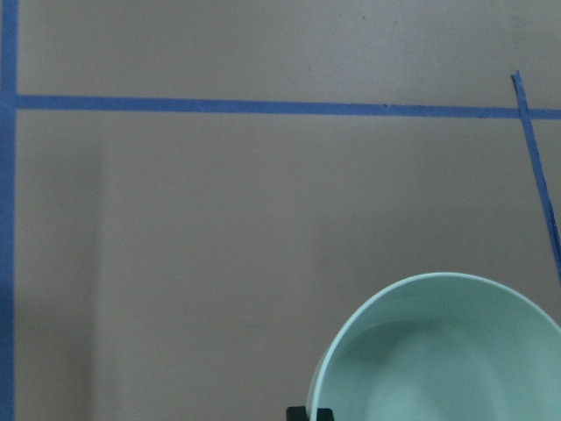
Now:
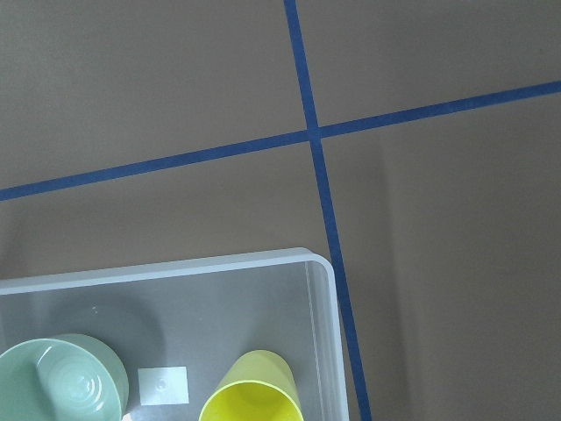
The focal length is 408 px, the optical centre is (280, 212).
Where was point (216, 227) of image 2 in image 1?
out of view
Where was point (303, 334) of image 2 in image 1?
out of view
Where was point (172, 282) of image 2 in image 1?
out of view
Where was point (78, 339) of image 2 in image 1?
out of view
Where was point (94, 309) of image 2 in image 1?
out of view
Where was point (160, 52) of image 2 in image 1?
out of view
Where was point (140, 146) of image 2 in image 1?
out of view
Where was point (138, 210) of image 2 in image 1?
out of view
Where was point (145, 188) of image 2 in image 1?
out of view
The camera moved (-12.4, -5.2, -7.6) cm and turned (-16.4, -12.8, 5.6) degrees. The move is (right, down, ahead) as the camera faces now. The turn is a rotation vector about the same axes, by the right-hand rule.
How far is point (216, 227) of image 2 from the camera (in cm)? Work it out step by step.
In image 1: out of view, so can't triangulate
Depth ≈ 36.3 cm
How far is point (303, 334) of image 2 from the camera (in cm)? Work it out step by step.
In image 1: out of view, so can't triangulate
Depth ≈ 36.5 cm
